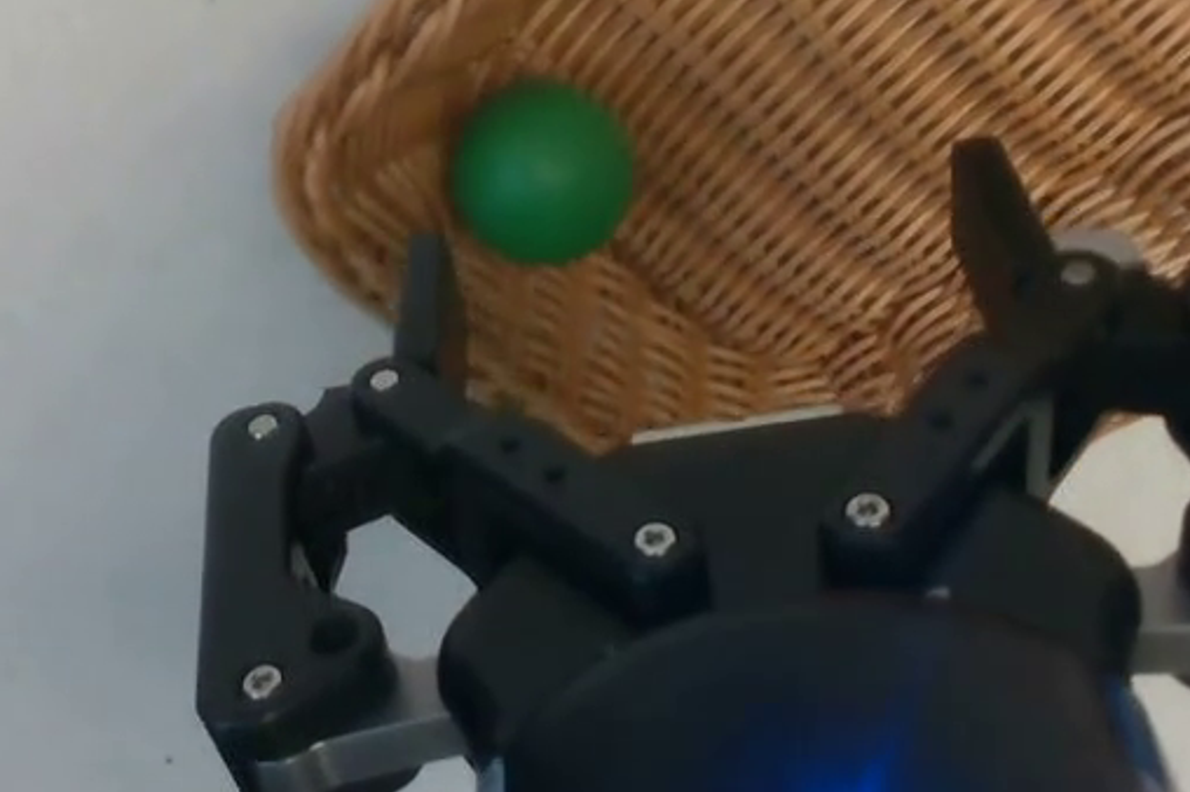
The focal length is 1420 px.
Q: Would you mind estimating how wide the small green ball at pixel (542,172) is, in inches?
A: 1.7
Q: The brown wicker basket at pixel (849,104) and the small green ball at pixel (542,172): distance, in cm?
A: 8.0
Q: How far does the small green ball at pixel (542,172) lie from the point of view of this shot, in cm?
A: 33.4
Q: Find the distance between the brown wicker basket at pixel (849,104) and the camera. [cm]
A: 35.1
